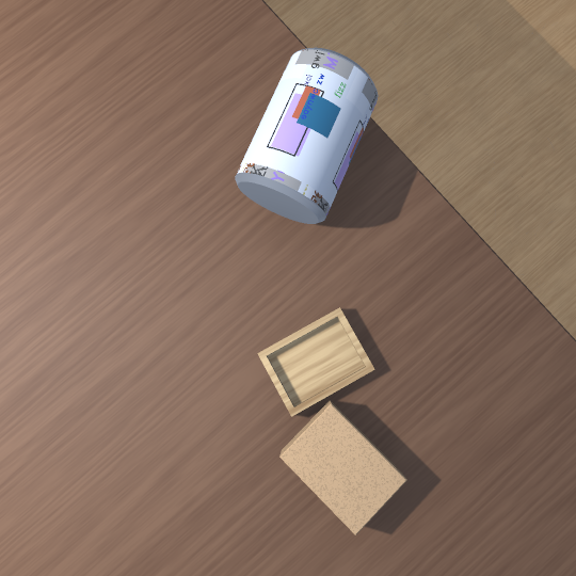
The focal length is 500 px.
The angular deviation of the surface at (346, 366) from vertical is 90°.
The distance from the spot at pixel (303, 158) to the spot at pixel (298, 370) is 161mm.
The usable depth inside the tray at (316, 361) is 8mm.
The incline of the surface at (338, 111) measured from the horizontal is 29°.
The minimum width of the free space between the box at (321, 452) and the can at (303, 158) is 135mm.
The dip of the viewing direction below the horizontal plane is 82°.
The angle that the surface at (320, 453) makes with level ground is 0°.
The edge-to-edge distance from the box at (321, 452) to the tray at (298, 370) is 4mm.
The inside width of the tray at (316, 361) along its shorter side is 45mm.
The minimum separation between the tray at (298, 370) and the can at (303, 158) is 68mm.
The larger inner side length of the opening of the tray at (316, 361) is 63mm.
